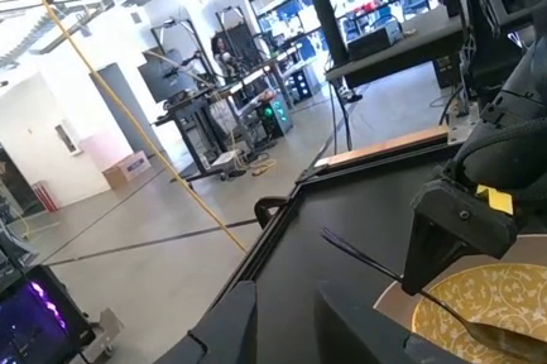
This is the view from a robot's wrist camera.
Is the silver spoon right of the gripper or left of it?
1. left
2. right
2
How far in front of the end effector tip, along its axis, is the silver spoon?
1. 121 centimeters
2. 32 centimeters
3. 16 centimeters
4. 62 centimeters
3
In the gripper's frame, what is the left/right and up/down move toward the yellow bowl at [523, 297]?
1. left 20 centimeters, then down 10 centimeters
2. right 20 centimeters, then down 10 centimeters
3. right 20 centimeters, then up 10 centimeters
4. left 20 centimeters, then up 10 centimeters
2
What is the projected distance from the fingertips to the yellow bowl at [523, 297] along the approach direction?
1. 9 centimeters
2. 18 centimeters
2
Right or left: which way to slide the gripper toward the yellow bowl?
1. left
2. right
2
